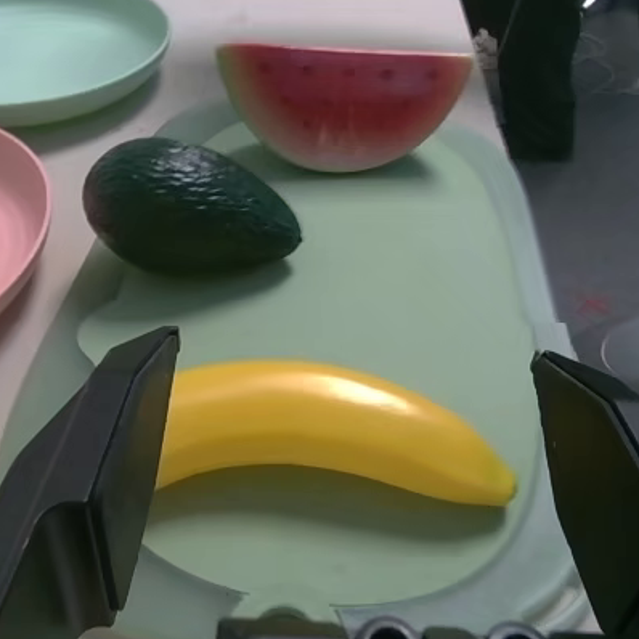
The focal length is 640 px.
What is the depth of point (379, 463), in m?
0.19
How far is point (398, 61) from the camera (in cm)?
29.6
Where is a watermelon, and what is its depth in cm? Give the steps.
Position in the image: (337, 109)
Edges: (234, 104), (447, 115)
Apparent size = √((447 − 234)² + (115 − 104)²) = 213 px
Actual size ≈ 10.9 cm
Distance = focal length × actual size / apparent size = 640 × 10.9 / 213 = 32.8 cm
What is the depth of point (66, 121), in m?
0.37
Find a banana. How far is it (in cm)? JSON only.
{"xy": [251, 413], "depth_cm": 19.4}
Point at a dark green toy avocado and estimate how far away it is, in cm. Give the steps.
Position in the image: (172, 206)
Edges: (192, 146), (192, 273)
Apparent size = 273 − 146 = 127 px
Actual size ≈ 5.2 cm
Distance = focal length × actual size / apparent size = 640 × 5.2 / 127 = 26.2 cm
